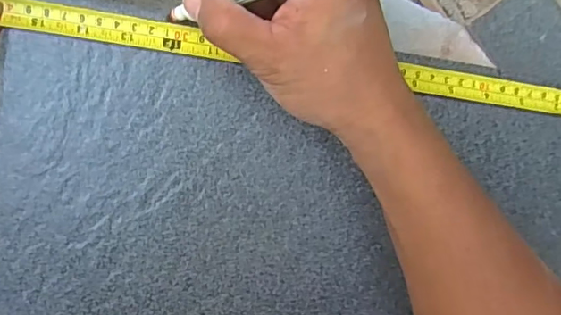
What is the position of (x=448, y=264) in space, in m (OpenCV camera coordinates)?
(0.083, 0.054, 0.276)

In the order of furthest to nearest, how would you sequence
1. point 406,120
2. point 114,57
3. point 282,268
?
1. point 282,268
2. point 114,57
3. point 406,120

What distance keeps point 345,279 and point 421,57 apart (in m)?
0.152

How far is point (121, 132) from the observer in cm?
30.1

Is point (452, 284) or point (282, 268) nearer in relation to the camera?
point (452, 284)

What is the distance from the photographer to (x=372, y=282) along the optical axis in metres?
0.356

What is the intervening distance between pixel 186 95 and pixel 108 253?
10.7cm

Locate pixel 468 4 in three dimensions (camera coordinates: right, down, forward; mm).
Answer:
(147, -123, 437)

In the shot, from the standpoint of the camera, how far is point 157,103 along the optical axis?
1.000 feet

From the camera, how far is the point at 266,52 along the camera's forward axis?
0.826ft

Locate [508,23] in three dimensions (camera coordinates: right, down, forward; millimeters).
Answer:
(178, -107, 439)

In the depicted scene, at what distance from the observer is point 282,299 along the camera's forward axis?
340 millimetres

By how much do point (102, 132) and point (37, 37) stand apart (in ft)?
0.214

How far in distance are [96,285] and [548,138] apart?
0.313m

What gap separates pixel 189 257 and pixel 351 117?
0.444 feet

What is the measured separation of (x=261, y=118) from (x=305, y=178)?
4.8cm

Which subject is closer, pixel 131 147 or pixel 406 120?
pixel 406 120

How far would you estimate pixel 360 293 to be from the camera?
0.354m

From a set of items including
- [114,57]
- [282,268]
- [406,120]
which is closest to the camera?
[406,120]

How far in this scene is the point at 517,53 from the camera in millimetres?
444

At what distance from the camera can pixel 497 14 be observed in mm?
436

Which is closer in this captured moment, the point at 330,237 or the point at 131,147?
the point at 131,147

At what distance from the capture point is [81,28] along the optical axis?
28.7 centimetres
